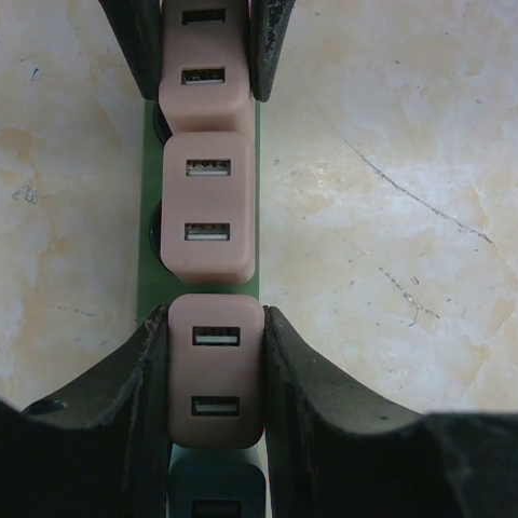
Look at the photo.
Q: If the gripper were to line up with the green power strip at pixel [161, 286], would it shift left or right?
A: left
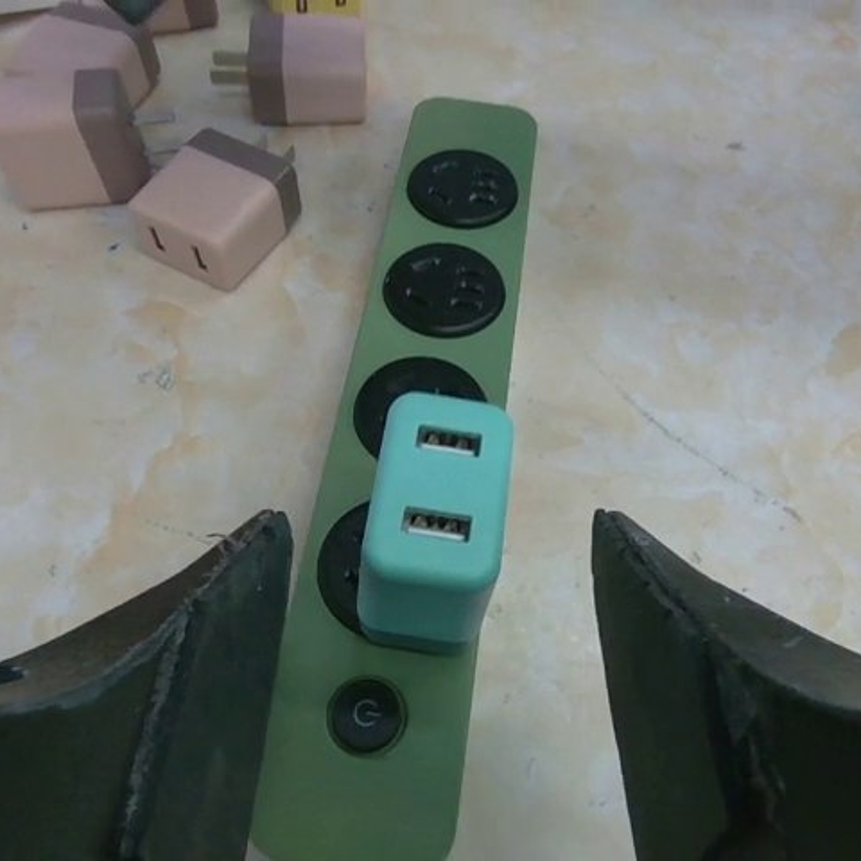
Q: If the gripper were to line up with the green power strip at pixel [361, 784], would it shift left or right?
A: left
